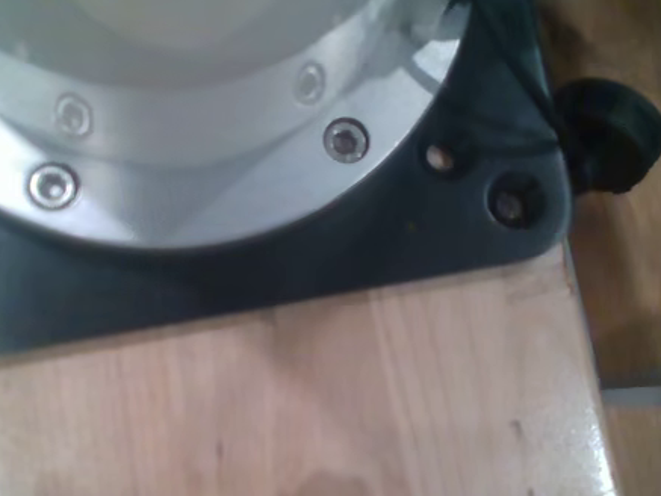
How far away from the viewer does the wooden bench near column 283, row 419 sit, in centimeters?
The wooden bench near column 283, row 419 sits about 17.9 cm away.

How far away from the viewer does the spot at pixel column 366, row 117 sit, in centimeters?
The spot at pixel column 366, row 117 sits about 15.0 cm away.

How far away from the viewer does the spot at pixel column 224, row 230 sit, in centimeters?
The spot at pixel column 224, row 230 sits about 16.1 cm away.

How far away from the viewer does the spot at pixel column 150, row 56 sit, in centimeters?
The spot at pixel column 150, row 56 sits about 9.3 cm away.

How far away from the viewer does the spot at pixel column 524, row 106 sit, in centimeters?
The spot at pixel column 524, row 106 sits about 19.2 cm away.

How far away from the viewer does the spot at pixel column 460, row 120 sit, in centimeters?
The spot at pixel column 460, row 120 sits about 17.3 cm away.

